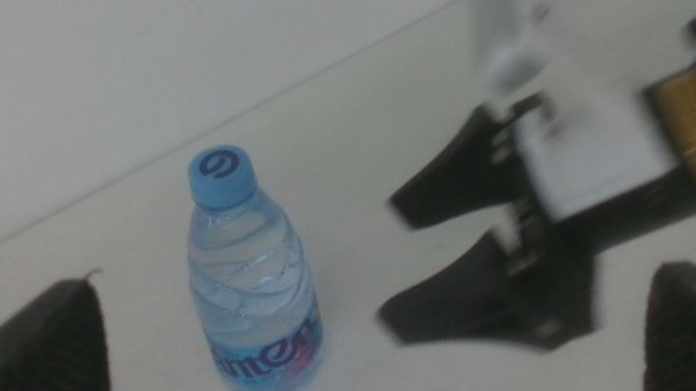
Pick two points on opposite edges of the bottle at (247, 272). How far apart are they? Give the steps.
True size ≈ 5.9 cm
Edge pixels: (193, 286), (303, 259)
Size in the image = √((303 − 193)² + (286 − 259)²) = 113 px
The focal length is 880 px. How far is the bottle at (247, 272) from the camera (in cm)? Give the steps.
Distance = focal length × true size ÷ size in the image = 880 × 5.9 ÷ 113 = 45.9 cm
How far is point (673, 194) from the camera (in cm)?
32.9
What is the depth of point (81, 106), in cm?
63.2
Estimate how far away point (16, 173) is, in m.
0.629
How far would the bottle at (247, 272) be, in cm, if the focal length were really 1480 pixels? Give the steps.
Distance = focal length × true size ÷ size in the image = 1480 × 5.9 ÷ 113 = 77.3 cm
